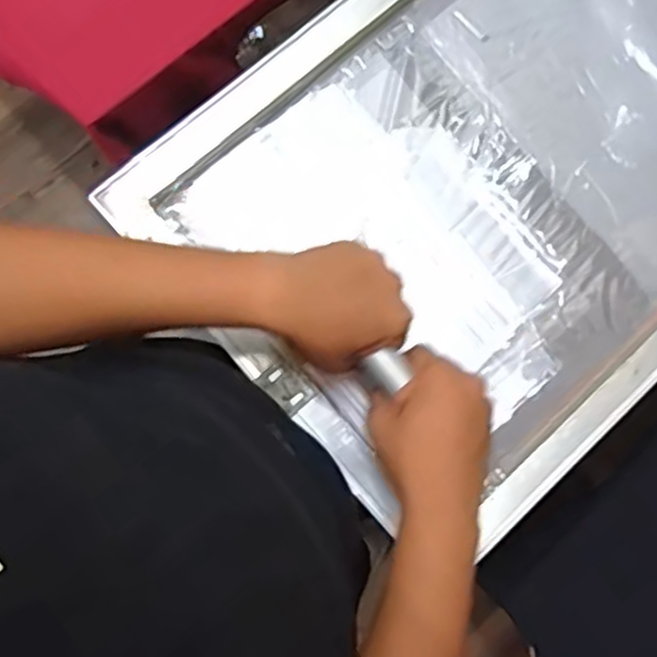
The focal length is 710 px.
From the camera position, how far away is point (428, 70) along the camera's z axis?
0.685 metres

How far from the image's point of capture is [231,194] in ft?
2.196

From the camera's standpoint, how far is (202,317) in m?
0.456

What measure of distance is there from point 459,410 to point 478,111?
1.072 ft

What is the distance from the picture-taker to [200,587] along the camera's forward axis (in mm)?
433

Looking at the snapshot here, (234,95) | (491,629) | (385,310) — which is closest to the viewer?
(385,310)

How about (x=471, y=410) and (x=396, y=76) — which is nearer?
(x=471, y=410)

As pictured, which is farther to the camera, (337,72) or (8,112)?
(8,112)

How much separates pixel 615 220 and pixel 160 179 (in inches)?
17.05

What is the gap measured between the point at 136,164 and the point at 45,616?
14.79 inches

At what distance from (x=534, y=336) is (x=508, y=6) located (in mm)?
331

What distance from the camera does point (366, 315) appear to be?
0.495 m

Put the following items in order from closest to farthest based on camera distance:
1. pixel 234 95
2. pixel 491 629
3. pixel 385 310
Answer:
pixel 385 310
pixel 234 95
pixel 491 629

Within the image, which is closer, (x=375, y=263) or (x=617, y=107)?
(x=375, y=263)

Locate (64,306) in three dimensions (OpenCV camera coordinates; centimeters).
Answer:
(-14.9, -1.3, 42.0)

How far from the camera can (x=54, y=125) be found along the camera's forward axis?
147.2cm

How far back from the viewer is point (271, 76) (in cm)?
65.1

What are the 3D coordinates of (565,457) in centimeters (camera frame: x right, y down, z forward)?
(21.9, 11.9, 64.6)

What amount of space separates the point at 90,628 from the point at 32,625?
30 mm

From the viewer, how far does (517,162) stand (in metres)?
0.684

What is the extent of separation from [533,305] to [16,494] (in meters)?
0.466

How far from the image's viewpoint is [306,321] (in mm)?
479

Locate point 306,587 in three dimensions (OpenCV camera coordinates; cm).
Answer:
(-1.3, 15.9, 44.4)
